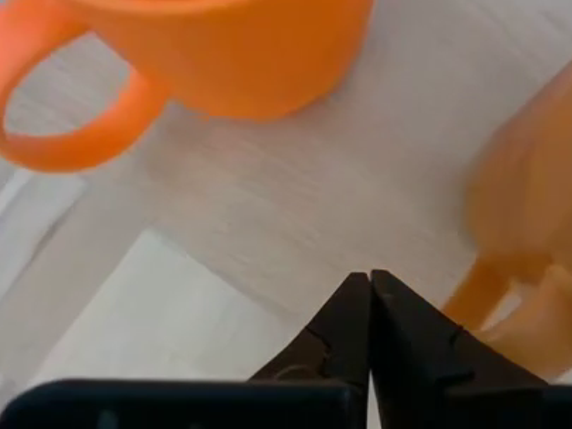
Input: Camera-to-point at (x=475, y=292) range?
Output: It's roughly 0.155 meters from the lens.
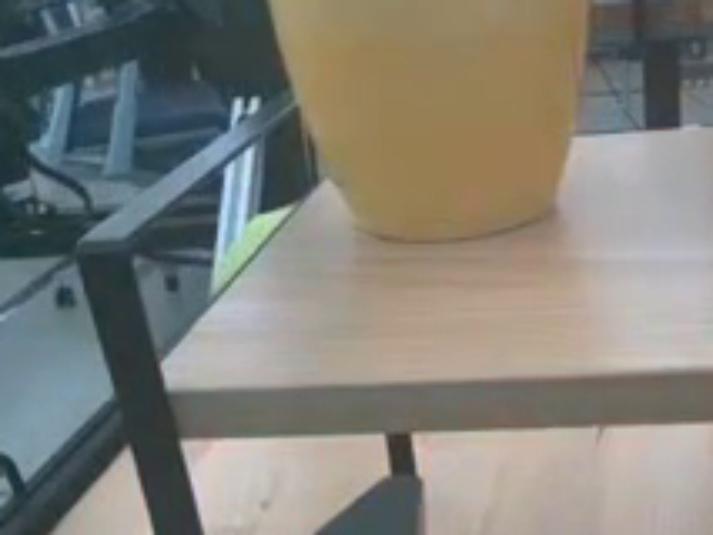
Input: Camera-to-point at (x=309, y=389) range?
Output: It's roughly 0.221 meters from the lens.
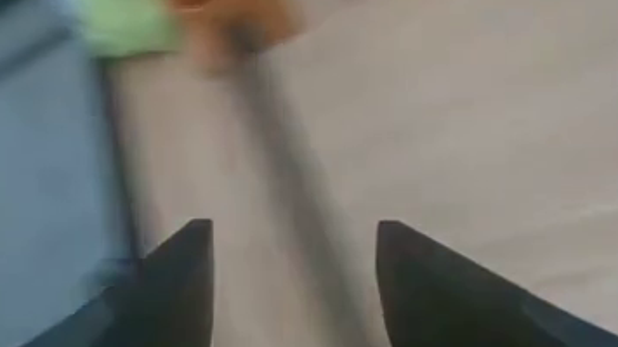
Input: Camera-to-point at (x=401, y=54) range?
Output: It's roughly 0.246 meters from the lens.
